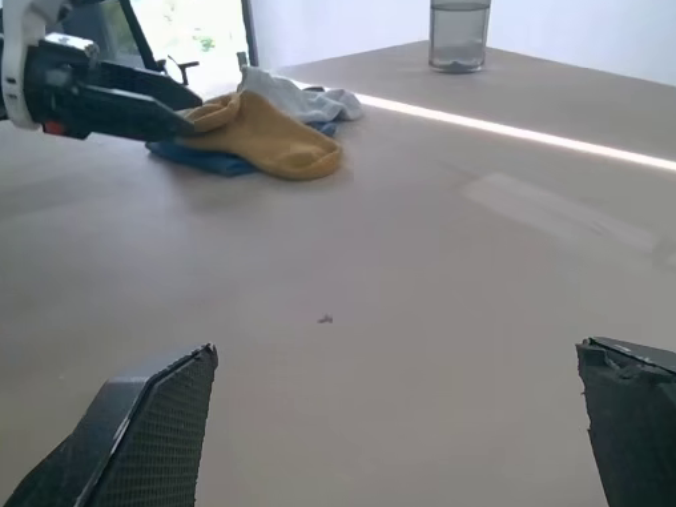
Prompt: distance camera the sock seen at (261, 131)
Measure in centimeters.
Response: 50.6

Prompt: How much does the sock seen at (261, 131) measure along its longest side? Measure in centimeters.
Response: 15.1

